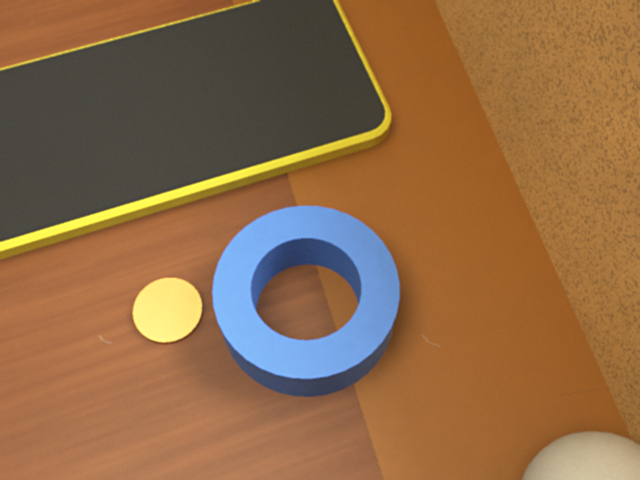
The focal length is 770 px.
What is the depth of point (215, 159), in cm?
25.3
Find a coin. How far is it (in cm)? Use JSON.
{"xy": [168, 310], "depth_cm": 23.7}
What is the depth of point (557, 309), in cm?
23.8
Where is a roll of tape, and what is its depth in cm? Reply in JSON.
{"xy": [293, 248], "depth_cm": 23.4}
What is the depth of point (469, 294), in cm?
24.0
